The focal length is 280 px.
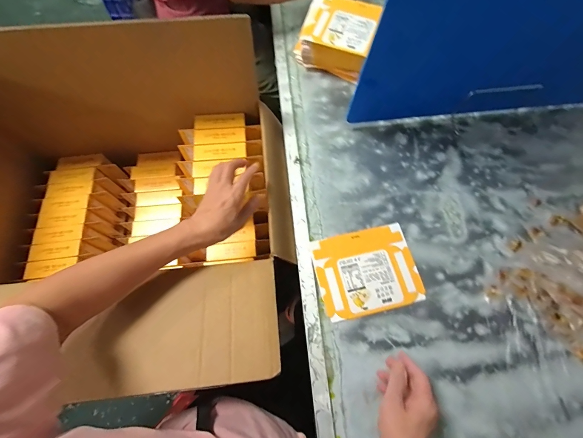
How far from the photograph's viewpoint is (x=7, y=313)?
0.970 ft

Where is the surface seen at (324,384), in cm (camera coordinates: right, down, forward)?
(4.9, 24.6, 42.4)

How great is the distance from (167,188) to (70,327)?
38.9 centimetres

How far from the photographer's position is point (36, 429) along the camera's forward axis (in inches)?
9.21

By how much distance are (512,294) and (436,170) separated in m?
0.25

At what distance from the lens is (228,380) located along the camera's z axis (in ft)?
1.21

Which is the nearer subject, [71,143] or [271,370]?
[271,370]

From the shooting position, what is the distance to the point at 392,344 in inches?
17.58

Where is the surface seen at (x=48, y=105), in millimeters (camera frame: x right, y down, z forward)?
(-512, -239, 598)

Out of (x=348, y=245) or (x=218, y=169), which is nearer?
(x=218, y=169)

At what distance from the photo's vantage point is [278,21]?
0.70m

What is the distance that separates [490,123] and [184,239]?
660 millimetres

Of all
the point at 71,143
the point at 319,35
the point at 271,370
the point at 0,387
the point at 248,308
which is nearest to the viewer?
the point at 0,387

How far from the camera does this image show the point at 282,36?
70.0 centimetres

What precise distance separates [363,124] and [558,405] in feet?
1.86

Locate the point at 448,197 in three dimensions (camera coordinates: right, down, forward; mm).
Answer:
(300, -41, 543)

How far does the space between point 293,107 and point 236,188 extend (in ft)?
0.92

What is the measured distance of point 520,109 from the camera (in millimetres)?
618

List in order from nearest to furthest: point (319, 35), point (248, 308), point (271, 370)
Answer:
point (271, 370), point (248, 308), point (319, 35)

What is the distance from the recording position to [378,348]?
44.6cm

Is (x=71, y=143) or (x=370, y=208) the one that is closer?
(x=370, y=208)

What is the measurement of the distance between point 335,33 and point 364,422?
70.8 centimetres

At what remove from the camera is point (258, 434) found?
1.296 ft
